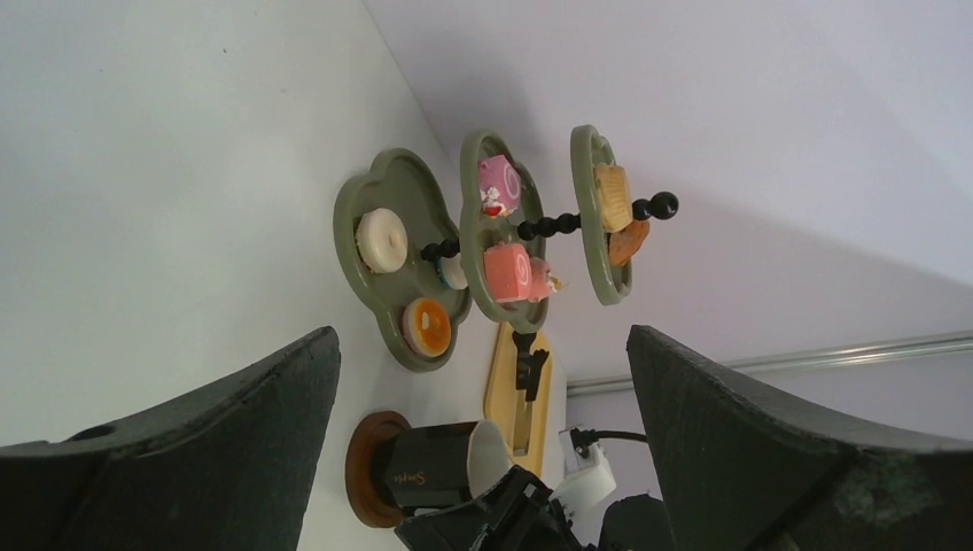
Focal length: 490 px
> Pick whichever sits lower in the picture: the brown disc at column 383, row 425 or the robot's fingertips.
the brown disc at column 383, row 425
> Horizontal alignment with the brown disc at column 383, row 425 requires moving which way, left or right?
left
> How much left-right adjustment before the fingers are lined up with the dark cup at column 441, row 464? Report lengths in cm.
3.9 left
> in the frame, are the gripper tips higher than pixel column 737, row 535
yes
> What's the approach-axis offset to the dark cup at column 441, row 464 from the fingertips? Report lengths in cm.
6.3
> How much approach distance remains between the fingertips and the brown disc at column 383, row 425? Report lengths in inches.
4.7
